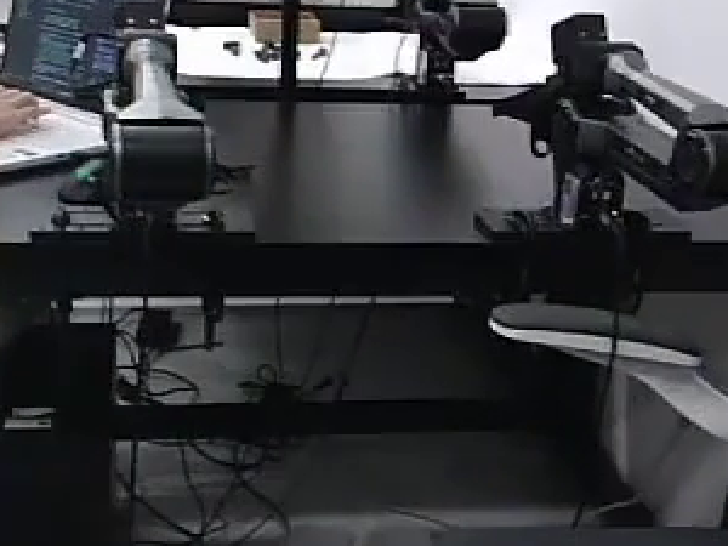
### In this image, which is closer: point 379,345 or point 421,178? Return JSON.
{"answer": "point 421,178"}

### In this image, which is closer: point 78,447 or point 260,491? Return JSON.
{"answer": "point 78,447"}

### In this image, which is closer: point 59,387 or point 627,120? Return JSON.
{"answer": "point 627,120"}

